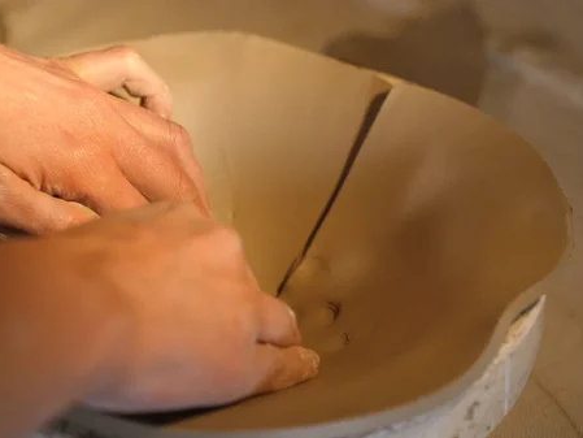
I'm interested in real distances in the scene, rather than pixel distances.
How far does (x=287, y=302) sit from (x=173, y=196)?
0.17m

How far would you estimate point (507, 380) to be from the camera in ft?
1.60

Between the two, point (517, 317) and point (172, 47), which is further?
point (172, 47)

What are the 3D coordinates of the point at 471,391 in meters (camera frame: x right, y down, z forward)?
(0.11, 0.10, 0.46)

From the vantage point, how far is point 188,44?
717mm

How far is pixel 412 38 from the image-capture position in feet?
3.83

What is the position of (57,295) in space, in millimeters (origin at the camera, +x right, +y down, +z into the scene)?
(-94, 31, 306)

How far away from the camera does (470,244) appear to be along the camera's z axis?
21.5 inches

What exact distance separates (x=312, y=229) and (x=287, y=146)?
81 mm

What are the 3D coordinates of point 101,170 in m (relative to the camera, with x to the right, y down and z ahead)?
(-0.13, -0.03, 0.53)

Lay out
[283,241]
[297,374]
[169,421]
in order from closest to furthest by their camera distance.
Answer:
[169,421] → [297,374] → [283,241]

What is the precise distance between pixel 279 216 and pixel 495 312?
0.29 meters

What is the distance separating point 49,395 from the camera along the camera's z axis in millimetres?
295

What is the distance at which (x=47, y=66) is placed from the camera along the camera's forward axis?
1.89ft

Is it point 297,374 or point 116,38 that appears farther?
point 116,38

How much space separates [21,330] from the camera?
0.96ft

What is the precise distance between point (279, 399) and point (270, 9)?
90cm

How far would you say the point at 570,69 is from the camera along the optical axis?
1098 millimetres

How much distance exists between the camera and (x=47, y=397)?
0.29 m

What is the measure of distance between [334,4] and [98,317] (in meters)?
0.99

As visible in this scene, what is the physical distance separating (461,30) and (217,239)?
87cm

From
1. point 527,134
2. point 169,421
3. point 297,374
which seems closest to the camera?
point 169,421

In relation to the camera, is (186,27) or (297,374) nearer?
(297,374)
